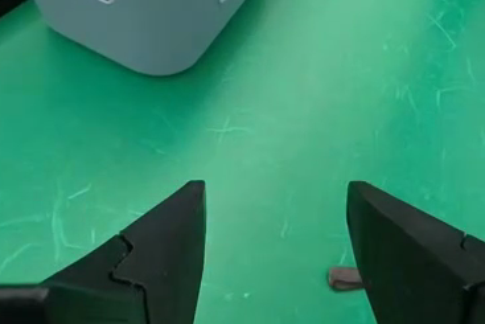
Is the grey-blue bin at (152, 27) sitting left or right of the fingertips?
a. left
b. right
a
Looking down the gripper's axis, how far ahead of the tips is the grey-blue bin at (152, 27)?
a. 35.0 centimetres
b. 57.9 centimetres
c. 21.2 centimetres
c
